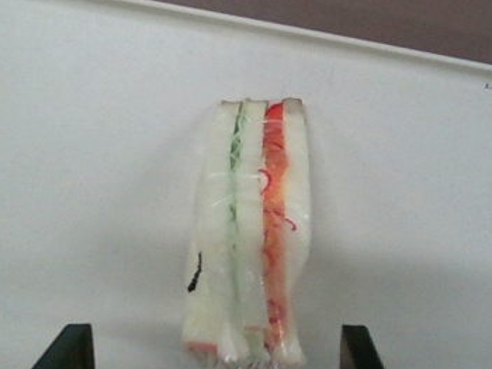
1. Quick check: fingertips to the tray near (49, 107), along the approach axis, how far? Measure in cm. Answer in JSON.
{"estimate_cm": 14.4}
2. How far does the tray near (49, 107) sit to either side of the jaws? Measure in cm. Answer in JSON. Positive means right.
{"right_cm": -10.1}
